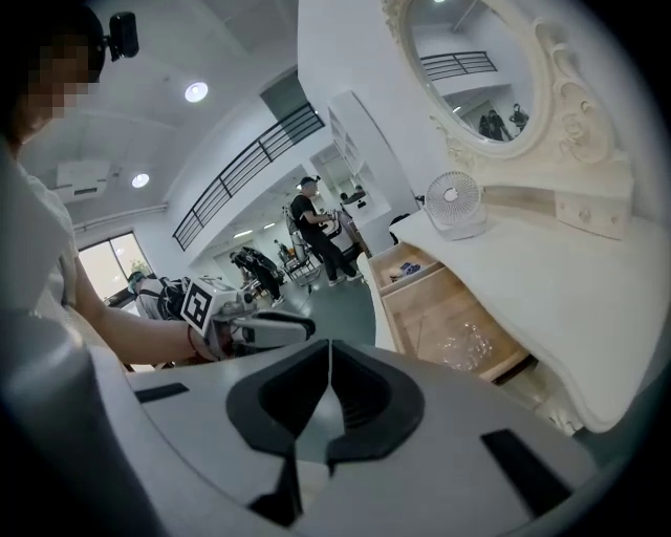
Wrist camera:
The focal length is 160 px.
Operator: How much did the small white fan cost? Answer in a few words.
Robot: The photo can't show that.
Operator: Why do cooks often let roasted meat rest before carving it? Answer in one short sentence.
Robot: Resting helps the meat keep its juices when it is cut.
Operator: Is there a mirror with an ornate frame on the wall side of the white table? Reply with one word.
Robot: Yes
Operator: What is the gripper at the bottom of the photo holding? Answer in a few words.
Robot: Nothing, it looks empty.
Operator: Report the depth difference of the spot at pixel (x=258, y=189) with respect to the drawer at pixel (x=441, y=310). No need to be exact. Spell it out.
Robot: three hundred thirty-five centimetres
